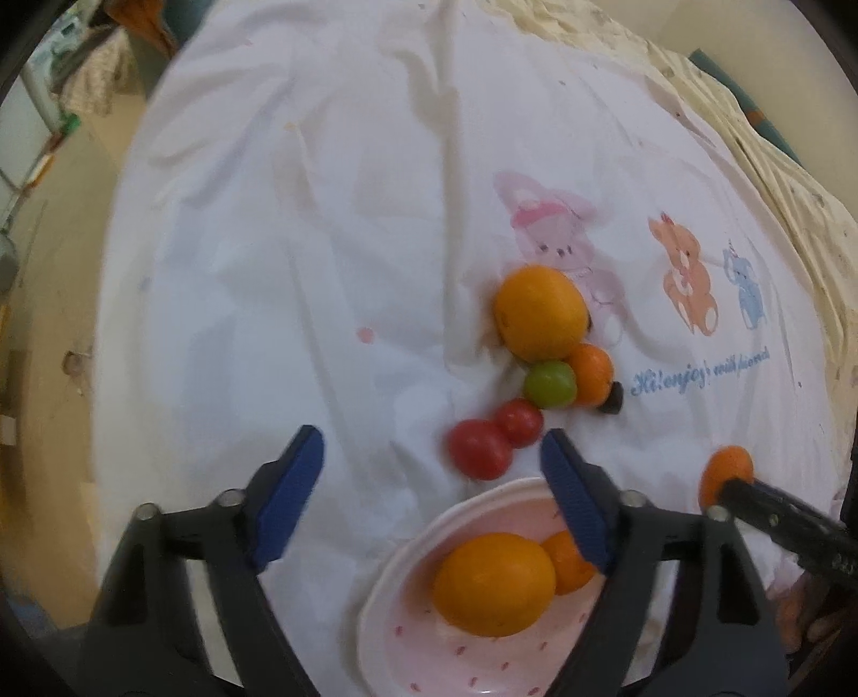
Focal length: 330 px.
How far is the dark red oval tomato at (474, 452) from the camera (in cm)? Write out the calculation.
True size ≈ 3.0 cm
Edge pixels: (456, 465), (503, 433)
Size in the image = √((503 - 456)² + (465 - 433)²) = 57 px
Distance = focal length · true size / size in the image = 330 · 3.0 / 57 = 17.4 cm
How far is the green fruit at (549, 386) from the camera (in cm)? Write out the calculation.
True size ≈ 2.7 cm
Edge pixels: (548, 361), (551, 408)
Size in the image = √((551 - 548)² + (408 - 361)²) = 47 px
Distance = focal length · true size / size in the image = 330 · 2.7 / 47 = 19.0 cm
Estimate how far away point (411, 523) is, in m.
0.161
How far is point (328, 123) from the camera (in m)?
0.213
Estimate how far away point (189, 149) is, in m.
0.163
